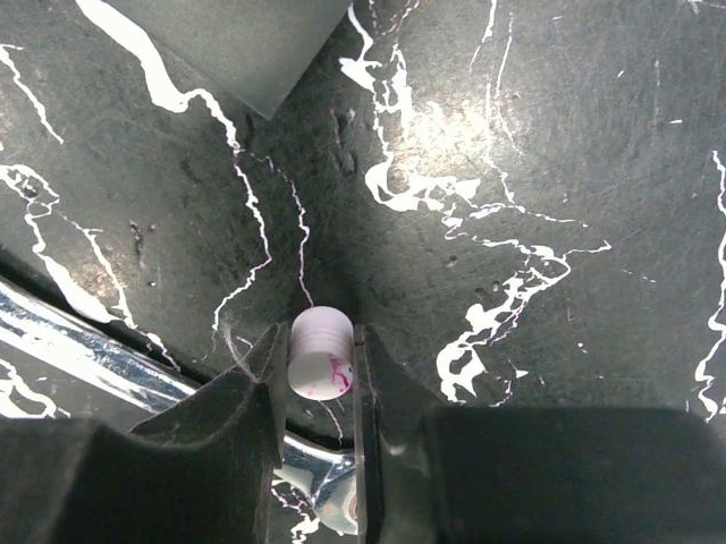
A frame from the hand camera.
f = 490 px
spatial distance the spot at column 146, row 49 to the spot at column 214, row 168 (centimeters): 3
farther from camera (the spot at column 60, row 346 vs the spot at column 79, row 102): spot at column 60, row 346
depth to the spot at column 83, row 44 (centimeters): 11
measured depth of the spot at column 469, row 158 (centimeters): 13
farther from camera (the spot at column 146, row 49 vs the spot at column 643, row 212): spot at column 643, row 212
depth reading for the spot at column 214, row 168 (centimeters): 13
